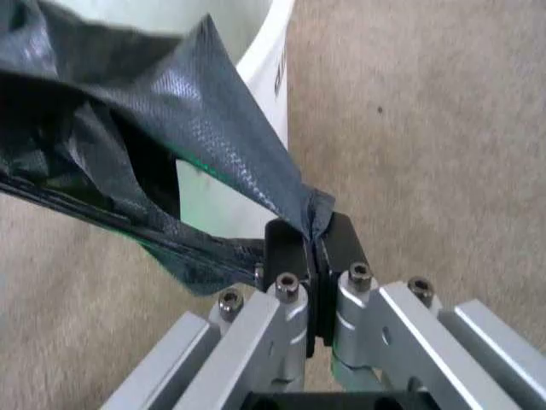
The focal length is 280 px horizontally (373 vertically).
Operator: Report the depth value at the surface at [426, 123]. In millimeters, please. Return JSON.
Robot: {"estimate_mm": 419}
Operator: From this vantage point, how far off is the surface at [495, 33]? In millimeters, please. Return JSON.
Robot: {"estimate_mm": 449}
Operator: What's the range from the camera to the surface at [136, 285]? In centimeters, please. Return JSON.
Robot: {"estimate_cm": 41.2}
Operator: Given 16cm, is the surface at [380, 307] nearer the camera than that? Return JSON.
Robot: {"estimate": true}
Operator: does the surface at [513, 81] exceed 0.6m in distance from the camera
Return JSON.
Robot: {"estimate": false}
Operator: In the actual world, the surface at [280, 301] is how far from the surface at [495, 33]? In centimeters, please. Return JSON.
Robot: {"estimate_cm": 56.6}
